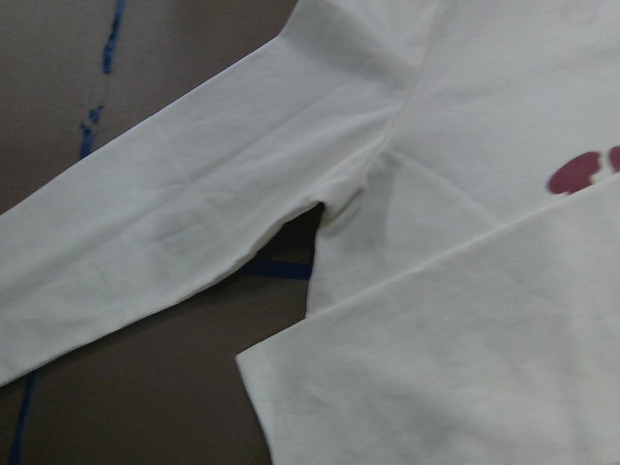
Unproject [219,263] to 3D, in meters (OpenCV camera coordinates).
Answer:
(-0.061, 0.021, 0.297)

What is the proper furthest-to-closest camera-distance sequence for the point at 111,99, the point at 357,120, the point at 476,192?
1. the point at 111,99
2. the point at 357,120
3. the point at 476,192

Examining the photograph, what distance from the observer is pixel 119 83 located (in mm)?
334

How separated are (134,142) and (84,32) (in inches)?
4.10

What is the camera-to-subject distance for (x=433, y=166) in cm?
28.6

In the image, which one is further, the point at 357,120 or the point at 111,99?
the point at 111,99

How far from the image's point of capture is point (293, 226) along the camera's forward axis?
0.295 meters

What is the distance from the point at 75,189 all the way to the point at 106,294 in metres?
0.081

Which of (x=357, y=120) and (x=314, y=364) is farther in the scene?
(x=357, y=120)

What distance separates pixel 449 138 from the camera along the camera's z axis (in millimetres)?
288

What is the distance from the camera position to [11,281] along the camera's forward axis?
32.3 cm

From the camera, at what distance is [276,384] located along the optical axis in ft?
0.931

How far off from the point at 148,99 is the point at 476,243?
250mm

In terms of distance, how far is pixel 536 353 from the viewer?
10.16 inches

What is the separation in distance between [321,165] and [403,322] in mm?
113

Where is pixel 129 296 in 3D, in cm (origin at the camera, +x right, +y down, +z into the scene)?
(-12.4, 4.5, 30.6)

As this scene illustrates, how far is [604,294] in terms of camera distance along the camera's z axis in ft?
0.842

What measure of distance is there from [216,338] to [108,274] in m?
0.090

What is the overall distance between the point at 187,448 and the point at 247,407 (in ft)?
0.159

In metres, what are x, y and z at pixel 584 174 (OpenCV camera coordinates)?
(0.165, -0.034, 0.270)

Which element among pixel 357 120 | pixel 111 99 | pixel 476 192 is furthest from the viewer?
pixel 111 99

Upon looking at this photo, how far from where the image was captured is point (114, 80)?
33.5 cm

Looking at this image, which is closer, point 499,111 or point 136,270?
point 499,111
